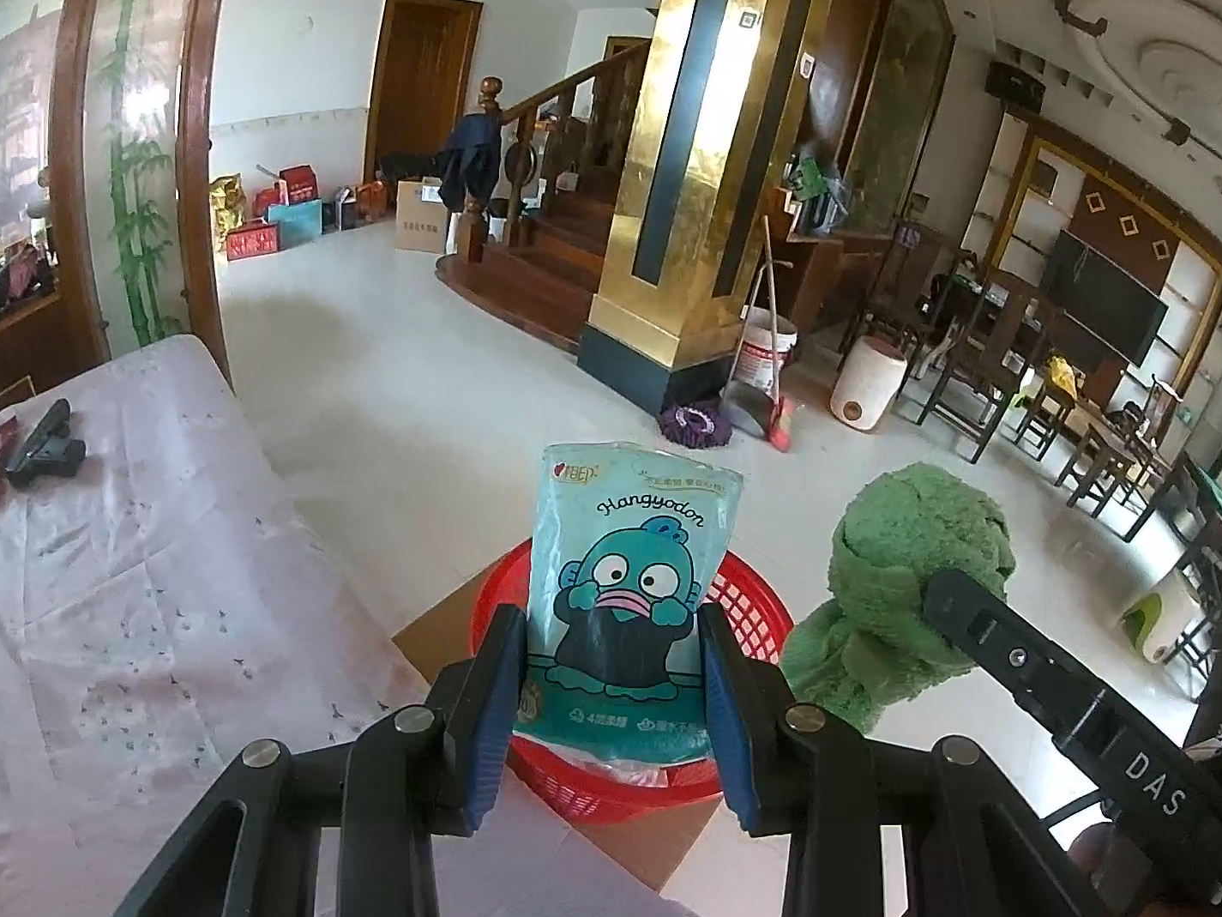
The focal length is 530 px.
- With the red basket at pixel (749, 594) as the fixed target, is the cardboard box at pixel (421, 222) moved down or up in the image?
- Down.
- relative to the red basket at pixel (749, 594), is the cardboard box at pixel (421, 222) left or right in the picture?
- Left.
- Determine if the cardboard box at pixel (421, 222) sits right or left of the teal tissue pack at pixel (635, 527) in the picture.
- Left.
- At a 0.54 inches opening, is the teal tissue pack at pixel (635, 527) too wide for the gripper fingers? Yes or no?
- Yes.
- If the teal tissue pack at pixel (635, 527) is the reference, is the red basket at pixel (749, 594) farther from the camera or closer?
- Farther.
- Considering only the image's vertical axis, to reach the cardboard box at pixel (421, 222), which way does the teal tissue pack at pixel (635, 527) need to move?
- Up.
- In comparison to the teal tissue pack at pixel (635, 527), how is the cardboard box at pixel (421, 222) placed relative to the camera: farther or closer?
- Farther.
